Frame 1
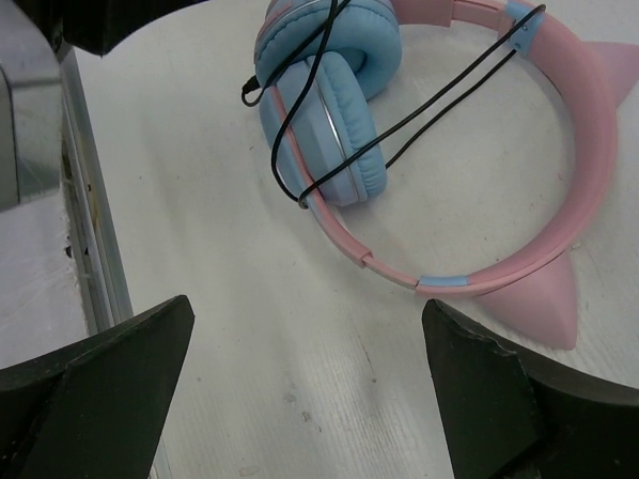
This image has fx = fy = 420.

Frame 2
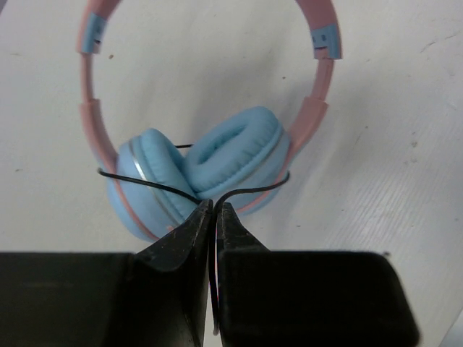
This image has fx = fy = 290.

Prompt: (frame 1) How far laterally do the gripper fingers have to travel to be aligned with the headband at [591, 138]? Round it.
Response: 14 centimeters to the right

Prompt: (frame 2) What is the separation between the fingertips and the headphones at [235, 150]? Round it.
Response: 8 centimeters

